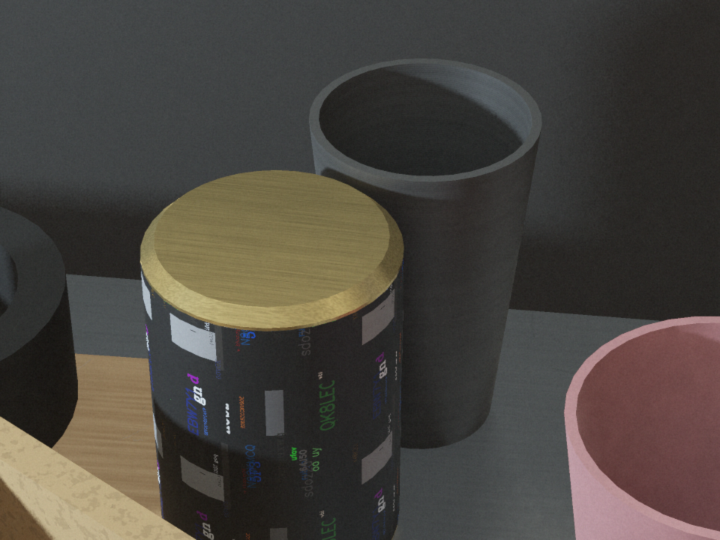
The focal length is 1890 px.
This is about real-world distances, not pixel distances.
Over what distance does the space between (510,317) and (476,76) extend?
0.375 ft

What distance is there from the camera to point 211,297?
505mm

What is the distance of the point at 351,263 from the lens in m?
0.518

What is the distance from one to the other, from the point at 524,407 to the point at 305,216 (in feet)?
0.456

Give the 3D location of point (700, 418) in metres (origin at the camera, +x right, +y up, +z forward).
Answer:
(0.096, -0.042, 0.533)

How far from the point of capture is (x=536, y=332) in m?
0.671

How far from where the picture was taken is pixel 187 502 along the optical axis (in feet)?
1.813

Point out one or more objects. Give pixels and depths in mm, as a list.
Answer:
- can [276, 359]: 507 mm

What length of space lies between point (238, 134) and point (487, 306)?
15.16 inches

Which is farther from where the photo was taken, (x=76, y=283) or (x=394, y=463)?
(x=76, y=283)

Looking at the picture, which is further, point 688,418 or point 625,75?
point 625,75

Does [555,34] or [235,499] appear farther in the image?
[555,34]

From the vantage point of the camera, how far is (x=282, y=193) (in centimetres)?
54.5

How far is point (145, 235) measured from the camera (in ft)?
1.752

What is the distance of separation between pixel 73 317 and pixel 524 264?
35.3 centimetres

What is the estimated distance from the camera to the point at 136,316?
678mm

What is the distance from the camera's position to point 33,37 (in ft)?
3.060

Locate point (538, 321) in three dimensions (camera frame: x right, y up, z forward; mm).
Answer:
(64, -18, 676)
